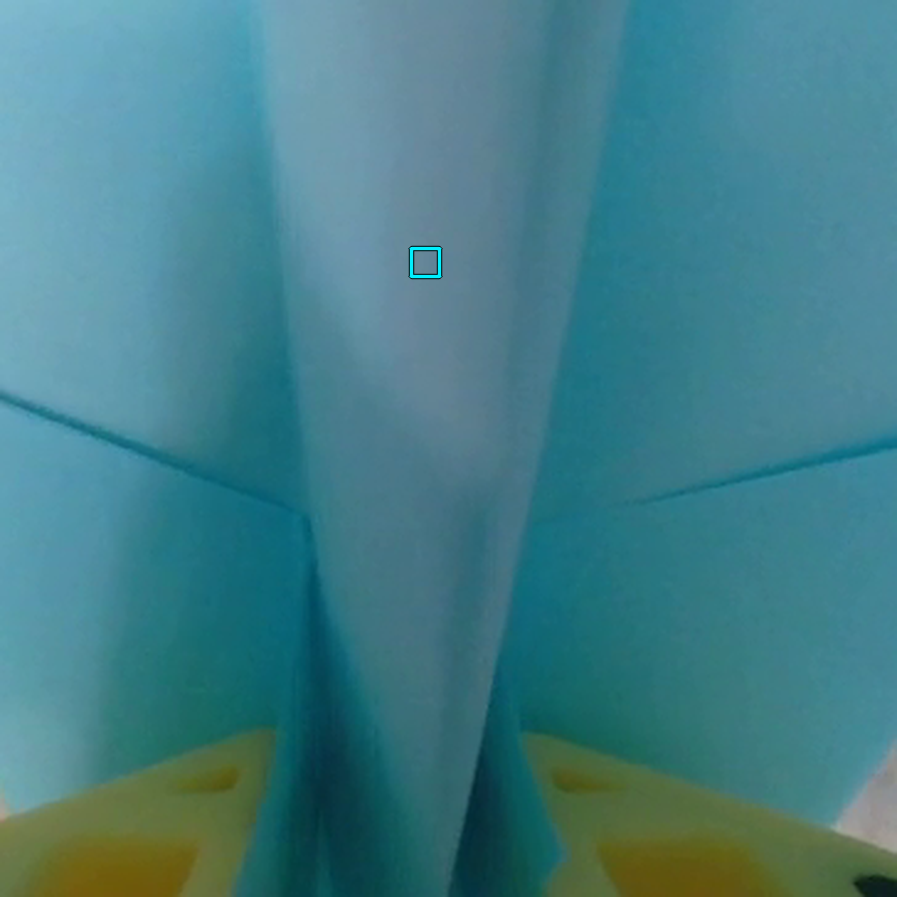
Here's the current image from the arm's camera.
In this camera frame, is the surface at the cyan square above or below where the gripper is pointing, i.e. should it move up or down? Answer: Up
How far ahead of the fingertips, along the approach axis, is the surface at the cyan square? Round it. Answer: 1 centimeter
